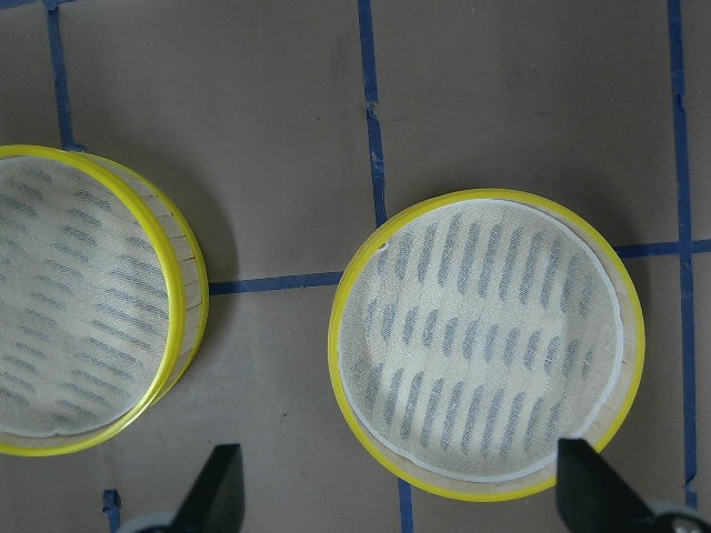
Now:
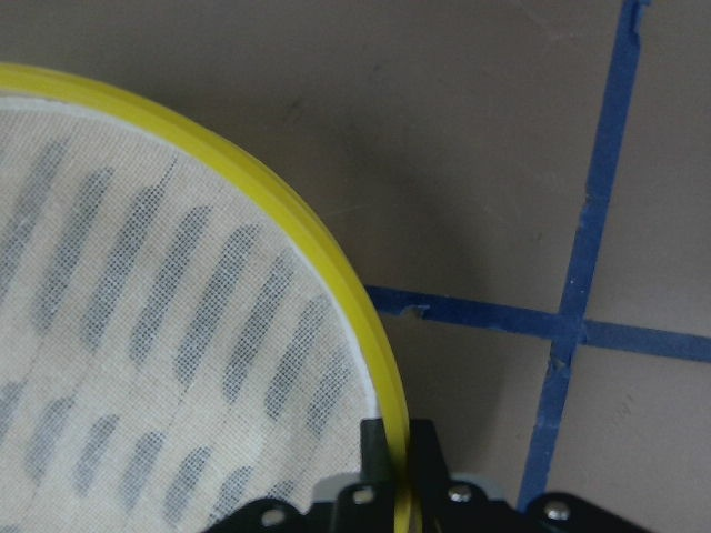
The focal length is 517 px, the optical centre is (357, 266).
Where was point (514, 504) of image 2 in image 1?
[681, 337]
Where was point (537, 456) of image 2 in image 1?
[686, 313]
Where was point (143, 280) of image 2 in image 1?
[500, 266]
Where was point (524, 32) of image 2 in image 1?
[631, 119]
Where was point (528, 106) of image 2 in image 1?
[641, 150]
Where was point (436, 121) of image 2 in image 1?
[601, 167]
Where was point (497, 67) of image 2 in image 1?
[623, 137]
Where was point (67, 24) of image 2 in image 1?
[427, 166]
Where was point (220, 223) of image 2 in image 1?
[531, 233]
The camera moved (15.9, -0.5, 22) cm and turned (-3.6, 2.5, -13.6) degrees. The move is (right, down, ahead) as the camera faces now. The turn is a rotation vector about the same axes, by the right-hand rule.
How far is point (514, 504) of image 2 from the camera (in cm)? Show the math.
Same point in image 1: (681, 337)
Lens distortion: small
Corrected for the turn = (681, 337) rotated by (3.6, -2.5, 13.6) degrees = (626, 372)
Parallax in y = 372 - 504 = -132 px
Pixels from centre = 372 - 266 = 106 px
Depth = (focal length · move down - pixels from centre · move ahead) / parallax = (517 · (-0.5) - 106 · 22) / (-132) = (-258.5 - 2332) / (-132) = -2590.5 / (-132) = 19.6 cm
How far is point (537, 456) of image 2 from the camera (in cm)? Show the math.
Same point in image 1: (686, 313)
Lens distortion: small
Corrected for the turn = (686, 313) rotated by (3.6, -2.5, 13.6) degrees = (637, 351)
Parallax in y = 351 - 456 = -105 px
Pixels from centre = 351 - 266 = 85 px
Depth = (focal length · move down - pixels from centre · move ahead) / parallax = (517 · (-0.5) - 85 · 22) / (-105) = (-258.5 - 1870) / (-105) = -2128.5 / (-105) = 20.3 cm
